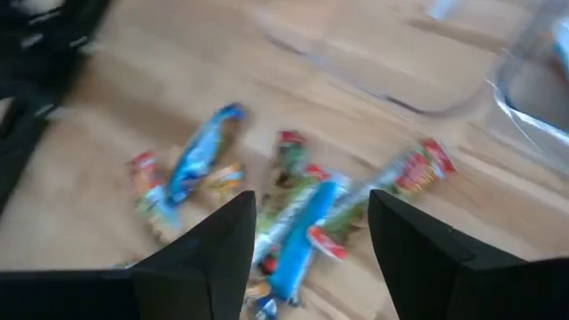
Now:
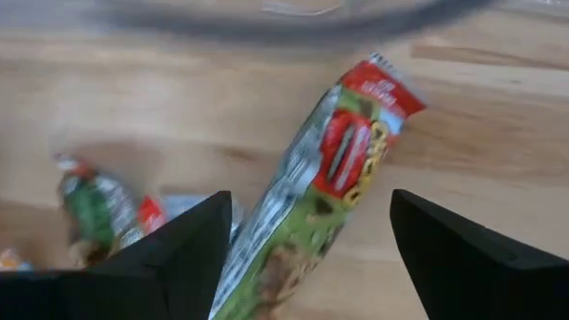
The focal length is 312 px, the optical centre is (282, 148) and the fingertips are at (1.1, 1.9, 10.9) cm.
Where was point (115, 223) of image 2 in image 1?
[296, 166]
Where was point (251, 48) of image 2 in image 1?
[384, 118]
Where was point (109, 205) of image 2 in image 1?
[299, 158]
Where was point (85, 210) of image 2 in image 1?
[289, 156]
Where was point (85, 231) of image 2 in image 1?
[283, 164]
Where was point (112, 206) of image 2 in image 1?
[300, 159]
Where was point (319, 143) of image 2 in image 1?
[402, 165]
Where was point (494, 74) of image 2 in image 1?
[493, 170]
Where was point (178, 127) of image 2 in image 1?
[337, 140]
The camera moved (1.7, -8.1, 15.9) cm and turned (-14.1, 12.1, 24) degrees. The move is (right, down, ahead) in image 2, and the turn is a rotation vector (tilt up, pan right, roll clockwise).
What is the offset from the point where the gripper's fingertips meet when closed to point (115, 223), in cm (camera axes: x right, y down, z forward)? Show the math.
Match in image 1: (296, 166)
Lens distortion: small
Corrected for the turn = (296, 166) rotated by (14.1, -12.1, -24) degrees = (221, 97)
Disparity in y = 97 - 223 = -126 px
Pixels from centre = 97 - 148 = -51 px
Depth = (focal length * move down - pixels from centre * move ahead) / disparity = (312 * (-8.1) - (-51) * 15.9) / (-126) = (-2527.2 - (-810.9)) / (-126) = -1716.3 / (-126) = 13.6 cm
Right of the camera = (x - centre x) * depth / focal length = (115 - 282) * 13.6 / 312 = -7.3 cm
Down from the camera = (y - centre y) * depth / focal length = (223 - 148) * 13.6 / 312 = 3.3 cm
Offset = (right, down, depth) - fingertips = (-7.3, 3.3, 13.6) - (1.1, 1.9, 10.9) = (-8.4, 1.4, 2.7) cm
Between the fingers? no
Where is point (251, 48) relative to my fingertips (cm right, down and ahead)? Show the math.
Match in image 1: (384, 118)
Lens distortion: small
Corrected for the turn = (384, 118) rotated by (14.1, -12.1, -24) degrees = (283, 15)
Disparity in y = 15 - 48 = -33 px
Pixels from centre = 15 - 148 = -133 px
Depth = (focal length * move down - pixels from centre * move ahead) / disparity = (312 * (-8.1) - (-133) * 15.9) / (-33) = (-2527.2 - (-2114.7)) / (-33) = -412.5 / (-33) = 12.5 cm
Right of the camera = (x - centre x) * depth / focal length = (251 - 282) * 12.5 / 312 = -1.2 cm
Down from the camera = (y - centre y) * depth / focal length = (48 - 148) * 12.5 / 312 = -4.0 cm
Offset = (right, down, depth) - fingertips = (-1.2, -4.0, 12.5) - (1.1, 1.9, 10.9) = (-2.3, -5.9, 1.6) cm
Between the fingers? no
